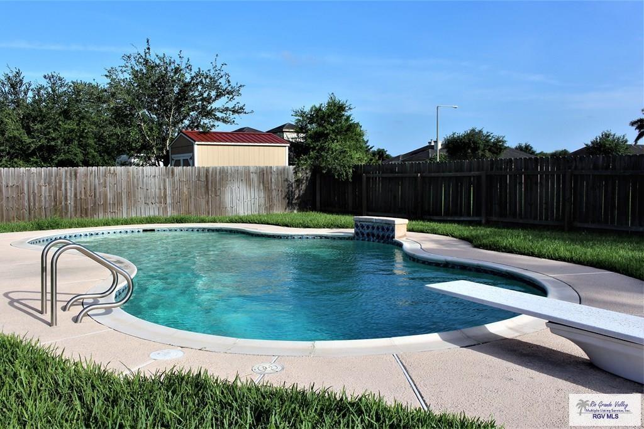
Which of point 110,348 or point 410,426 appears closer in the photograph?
point 410,426

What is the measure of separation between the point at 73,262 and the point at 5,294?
2.38m

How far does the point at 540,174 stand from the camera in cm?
1248

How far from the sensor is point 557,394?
10.6 ft

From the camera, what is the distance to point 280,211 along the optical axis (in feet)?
61.2

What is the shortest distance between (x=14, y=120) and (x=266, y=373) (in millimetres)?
27265

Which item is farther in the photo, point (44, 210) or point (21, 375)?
point (44, 210)

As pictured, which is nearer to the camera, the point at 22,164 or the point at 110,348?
the point at 110,348

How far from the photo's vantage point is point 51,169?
15.9 m

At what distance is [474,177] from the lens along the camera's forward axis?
46.3ft

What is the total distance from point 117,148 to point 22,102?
5510 mm

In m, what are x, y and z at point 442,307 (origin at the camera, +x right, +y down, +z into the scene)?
(1.54, 1.19, 6.38)

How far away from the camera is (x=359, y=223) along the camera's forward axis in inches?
479

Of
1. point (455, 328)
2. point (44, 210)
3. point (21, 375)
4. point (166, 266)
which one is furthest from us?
point (44, 210)

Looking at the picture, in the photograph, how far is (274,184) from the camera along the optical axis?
1850cm

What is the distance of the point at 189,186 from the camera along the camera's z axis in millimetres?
17609

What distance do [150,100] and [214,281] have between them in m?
24.7

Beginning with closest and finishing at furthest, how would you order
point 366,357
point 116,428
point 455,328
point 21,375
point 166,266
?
point 116,428 → point 21,375 → point 366,357 → point 455,328 → point 166,266

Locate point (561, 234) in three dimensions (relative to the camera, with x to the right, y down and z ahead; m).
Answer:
(5.23, 0.44, 10.89)

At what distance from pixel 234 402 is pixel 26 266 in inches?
271

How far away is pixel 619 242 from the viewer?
31.2 feet

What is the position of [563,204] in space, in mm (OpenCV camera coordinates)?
(5802, -241, 11953)

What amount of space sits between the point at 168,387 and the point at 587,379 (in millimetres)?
2829
